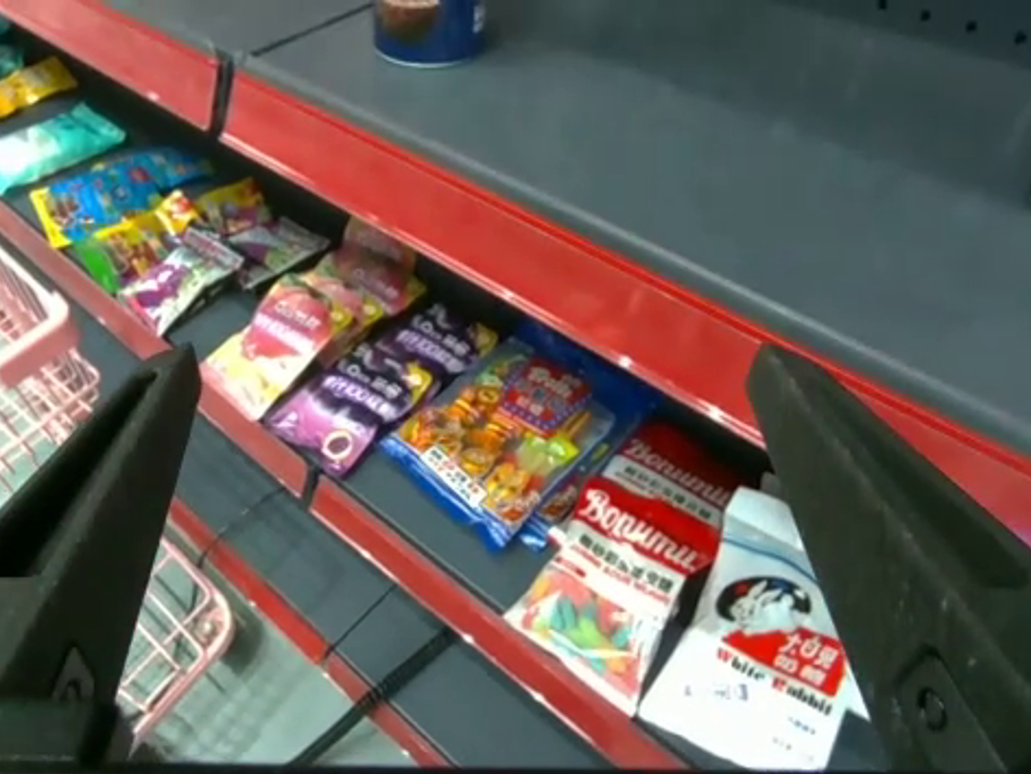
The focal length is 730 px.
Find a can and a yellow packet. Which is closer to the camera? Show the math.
Can: pixel (413, 40), depth ≈ 39.3 cm
Yellow packet: pixel (40, 79), depth ≈ 125.7 cm
Depths: 39.3 < 125.7
Closer: can
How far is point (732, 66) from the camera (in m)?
0.420
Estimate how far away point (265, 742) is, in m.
1.053
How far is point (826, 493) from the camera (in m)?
0.105
